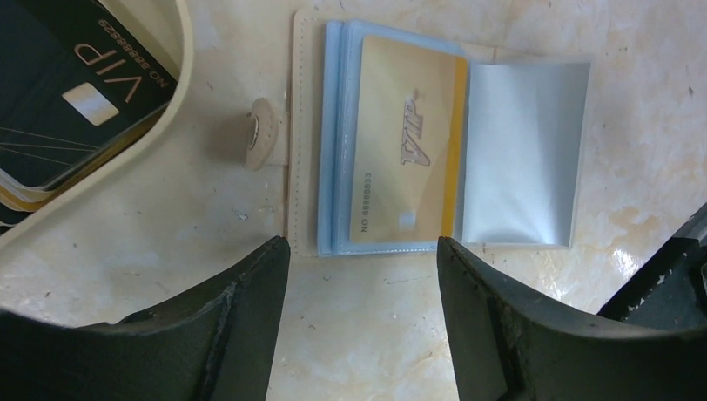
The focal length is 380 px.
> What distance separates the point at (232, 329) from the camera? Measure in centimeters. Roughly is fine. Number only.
9
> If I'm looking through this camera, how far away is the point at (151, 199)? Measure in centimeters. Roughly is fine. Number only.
14
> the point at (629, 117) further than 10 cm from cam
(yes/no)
yes
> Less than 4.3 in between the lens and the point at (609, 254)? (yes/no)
no
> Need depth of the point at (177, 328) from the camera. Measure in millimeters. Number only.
65
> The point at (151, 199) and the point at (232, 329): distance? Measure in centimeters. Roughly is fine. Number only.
8
